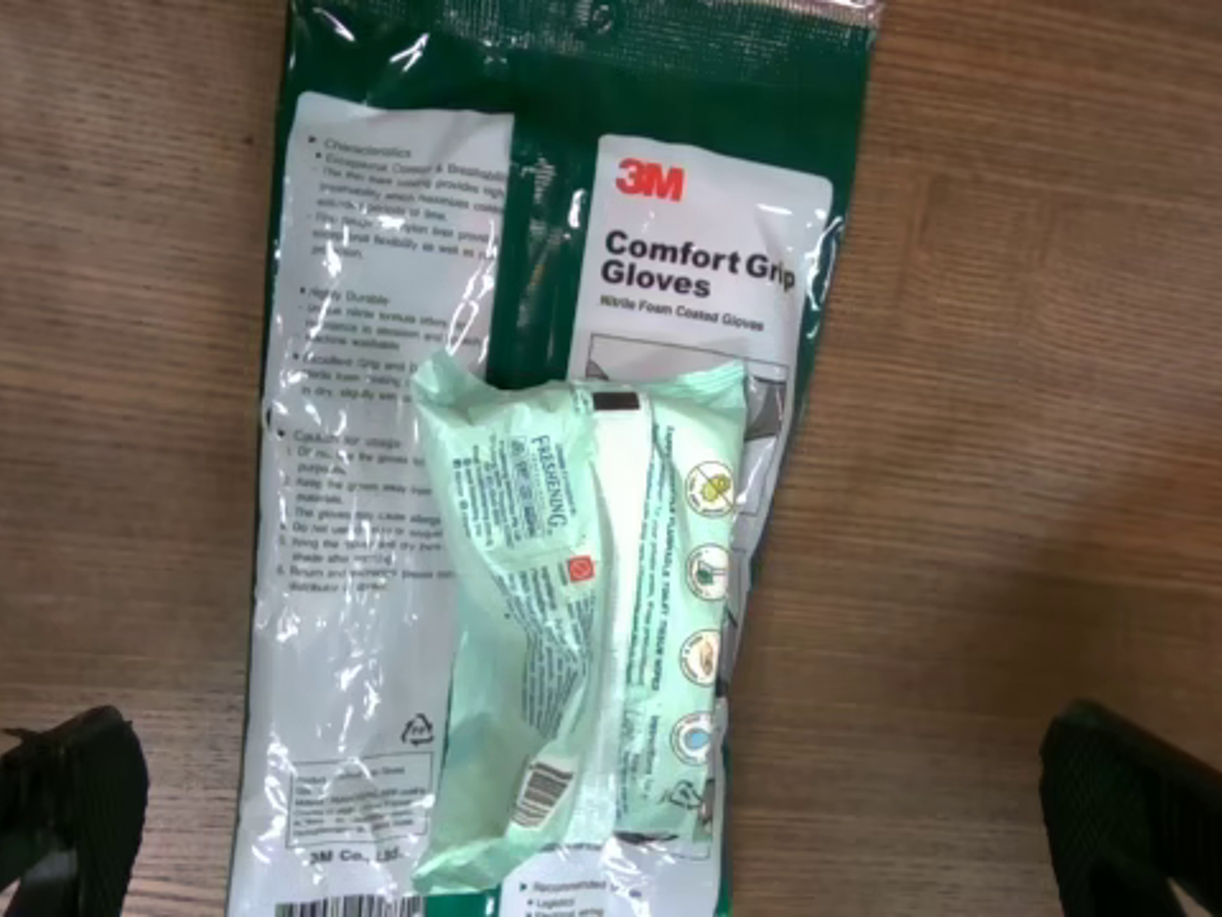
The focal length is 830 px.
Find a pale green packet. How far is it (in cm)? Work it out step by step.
Position in the image: (579, 467)
Edge pixels: (580, 383), (580, 841)
Apparent size = 841 − 383 = 458 px
Physical size ≈ 10.8 cm
Depth = focal length × physical size / apparent size = 830 × 10.8 / 458 = 19.6 cm
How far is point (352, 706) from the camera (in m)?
0.199
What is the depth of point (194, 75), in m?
0.197
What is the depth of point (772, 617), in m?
0.232
